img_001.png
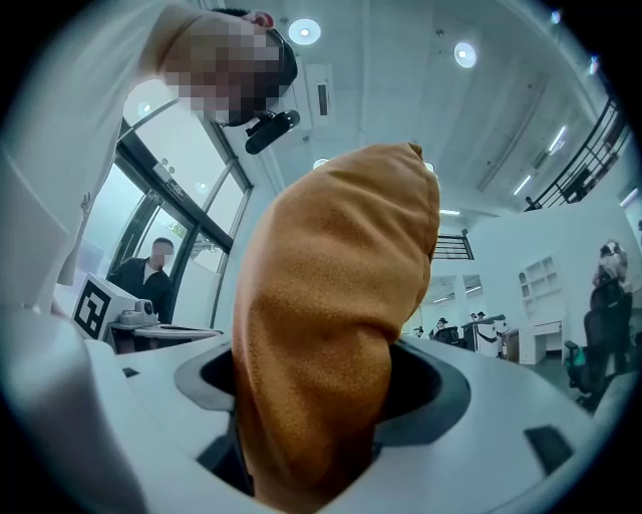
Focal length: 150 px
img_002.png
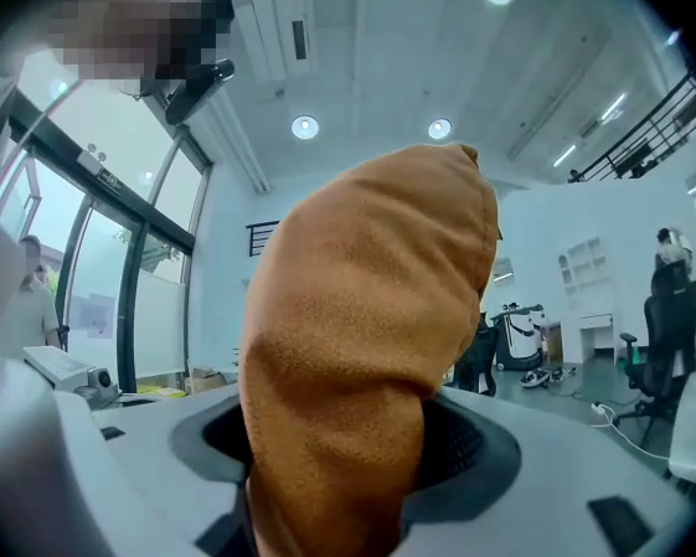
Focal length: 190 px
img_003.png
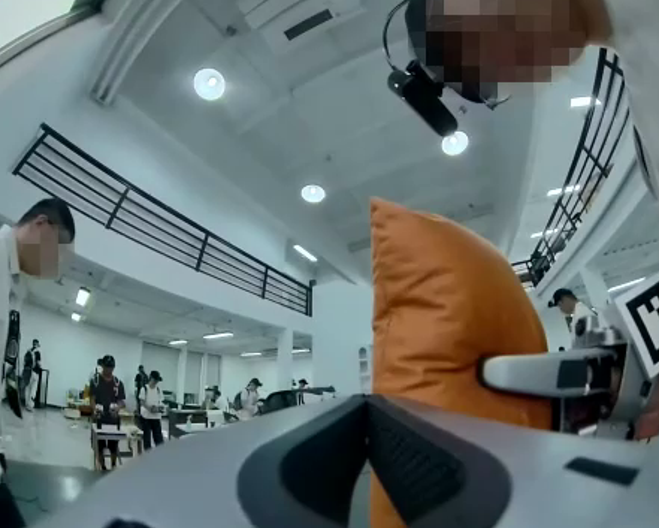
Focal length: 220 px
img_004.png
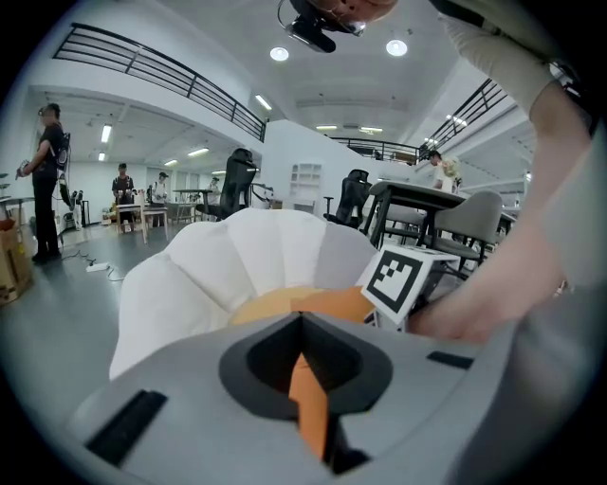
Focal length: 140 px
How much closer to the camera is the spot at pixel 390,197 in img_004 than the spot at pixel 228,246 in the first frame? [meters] 2.06 m.
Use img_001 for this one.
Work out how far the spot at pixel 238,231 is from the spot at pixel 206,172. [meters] 1.38 m.
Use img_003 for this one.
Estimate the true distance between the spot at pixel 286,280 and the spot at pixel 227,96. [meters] 4.22 m.
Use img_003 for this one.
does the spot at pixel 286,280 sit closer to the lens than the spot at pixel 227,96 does No.
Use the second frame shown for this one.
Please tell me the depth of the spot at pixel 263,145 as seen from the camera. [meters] 4.04 m.
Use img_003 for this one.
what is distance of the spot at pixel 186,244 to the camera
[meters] 3.55 m.
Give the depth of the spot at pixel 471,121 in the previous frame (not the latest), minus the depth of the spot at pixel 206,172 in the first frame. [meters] 1.79 m.
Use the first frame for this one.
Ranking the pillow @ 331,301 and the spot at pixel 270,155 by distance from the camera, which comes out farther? The spot at pixel 270,155.
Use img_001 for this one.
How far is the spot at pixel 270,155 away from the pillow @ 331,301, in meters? 4.15 m.
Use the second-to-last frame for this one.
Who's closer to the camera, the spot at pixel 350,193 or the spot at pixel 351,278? The spot at pixel 350,193.
